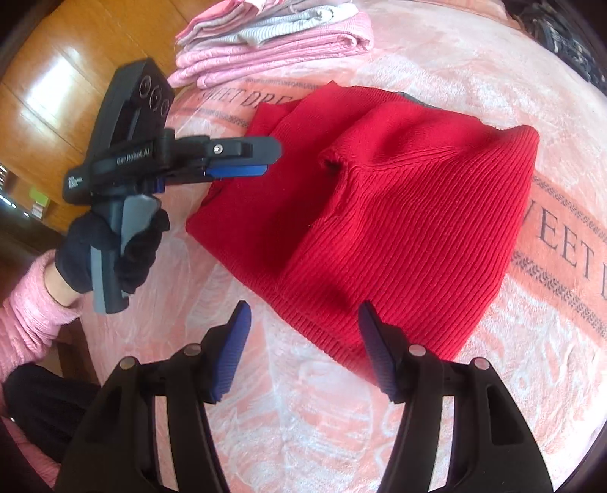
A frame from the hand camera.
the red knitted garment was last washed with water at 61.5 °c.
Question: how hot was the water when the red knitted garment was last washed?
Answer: the water was at 61.5 °c.

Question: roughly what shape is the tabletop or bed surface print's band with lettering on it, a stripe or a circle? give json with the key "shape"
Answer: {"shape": "stripe"}

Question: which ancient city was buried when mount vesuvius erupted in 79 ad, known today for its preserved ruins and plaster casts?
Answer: pompeii

Question: Which is farther away in this picture, point [154, 313] or the sweater at [398, 212]?
Answer: Point [154, 313].

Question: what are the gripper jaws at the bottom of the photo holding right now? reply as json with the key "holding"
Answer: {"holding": null}

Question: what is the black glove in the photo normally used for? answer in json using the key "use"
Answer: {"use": "covering and protecting a hand"}

